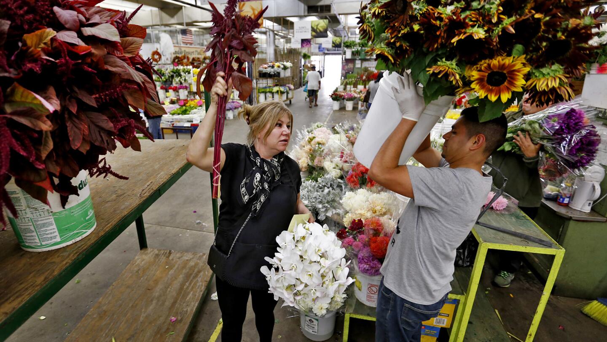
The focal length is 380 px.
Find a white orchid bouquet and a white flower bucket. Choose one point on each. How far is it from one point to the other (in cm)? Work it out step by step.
White orchid bouquet: at (308, 270), depth ≈ 164.7 cm
White flower bucket: at (391, 120), depth ≈ 145.6 cm
Offset in the image plane ≈ 70.4 cm
Depth offset = 164.7 - 145.6 = 19.1 cm
Total distance = √(offset in the image plane² + depth offset²) = √(70.4² + 19.1²) = 72.9 cm
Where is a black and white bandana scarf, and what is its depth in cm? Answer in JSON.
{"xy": [260, 179], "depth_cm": 174.7}
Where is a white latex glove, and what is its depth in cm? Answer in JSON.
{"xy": [408, 99], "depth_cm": 131.5}
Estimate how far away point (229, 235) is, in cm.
177.8
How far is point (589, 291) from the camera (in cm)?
279.0
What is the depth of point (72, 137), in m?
1.006
